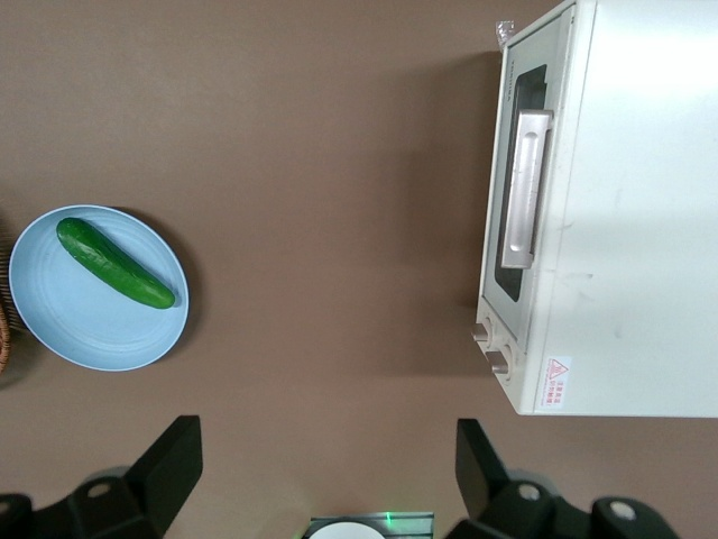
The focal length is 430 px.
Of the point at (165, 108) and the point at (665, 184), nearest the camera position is the point at (665, 184).
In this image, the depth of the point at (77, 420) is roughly 63.1 cm.
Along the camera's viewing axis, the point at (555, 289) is 37.0 cm out.
